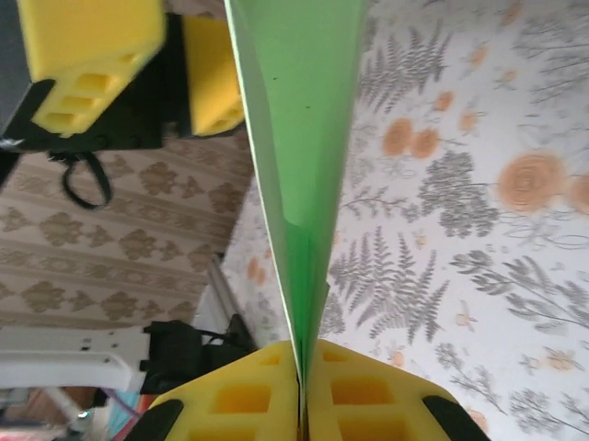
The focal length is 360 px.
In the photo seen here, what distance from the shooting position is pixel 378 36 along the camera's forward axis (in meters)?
0.434

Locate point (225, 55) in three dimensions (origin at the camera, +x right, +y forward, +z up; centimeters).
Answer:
(-3.2, 15.8, 7.3)

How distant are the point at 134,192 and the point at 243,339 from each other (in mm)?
355

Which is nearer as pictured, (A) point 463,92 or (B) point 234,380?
(B) point 234,380

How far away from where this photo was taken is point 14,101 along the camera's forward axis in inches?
4.34

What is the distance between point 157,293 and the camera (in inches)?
30.09

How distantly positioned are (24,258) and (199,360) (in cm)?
42.5

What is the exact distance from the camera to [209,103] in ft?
0.557

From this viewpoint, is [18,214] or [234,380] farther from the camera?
[18,214]

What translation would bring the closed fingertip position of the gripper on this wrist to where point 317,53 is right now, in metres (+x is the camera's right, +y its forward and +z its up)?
(0.005, 0.011, 0.084)

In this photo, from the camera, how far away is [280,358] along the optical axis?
7.9 cm

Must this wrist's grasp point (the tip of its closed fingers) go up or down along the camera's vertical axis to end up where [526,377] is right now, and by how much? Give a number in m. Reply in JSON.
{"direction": "down", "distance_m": 0.058}

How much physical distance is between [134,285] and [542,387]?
717 mm

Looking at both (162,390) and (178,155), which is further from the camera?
(178,155)

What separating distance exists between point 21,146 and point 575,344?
0.279 m

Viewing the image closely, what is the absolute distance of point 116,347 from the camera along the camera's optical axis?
0.411 metres

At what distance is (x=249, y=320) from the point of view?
55.7 cm

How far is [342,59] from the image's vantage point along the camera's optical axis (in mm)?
105

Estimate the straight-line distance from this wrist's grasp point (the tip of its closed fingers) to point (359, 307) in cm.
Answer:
26.9

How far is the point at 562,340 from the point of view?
0.200 meters

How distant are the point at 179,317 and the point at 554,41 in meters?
0.790

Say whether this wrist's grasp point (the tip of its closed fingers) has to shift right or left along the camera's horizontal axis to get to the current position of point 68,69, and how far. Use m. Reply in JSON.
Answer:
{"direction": "left", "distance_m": 0.066}

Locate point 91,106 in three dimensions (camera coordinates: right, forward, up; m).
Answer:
(-0.072, 0.124, 0.040)

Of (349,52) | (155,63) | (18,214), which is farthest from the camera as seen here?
(18,214)

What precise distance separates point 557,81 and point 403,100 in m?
0.148

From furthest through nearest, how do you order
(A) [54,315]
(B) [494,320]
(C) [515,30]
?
1. (A) [54,315]
2. (C) [515,30]
3. (B) [494,320]

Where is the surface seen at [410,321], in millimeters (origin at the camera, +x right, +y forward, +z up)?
(93, 293, -83)
